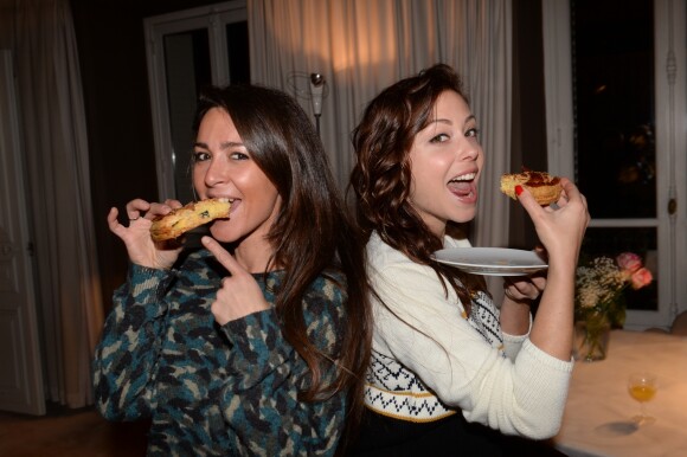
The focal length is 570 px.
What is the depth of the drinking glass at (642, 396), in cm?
193.5
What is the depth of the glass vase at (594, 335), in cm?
249.2
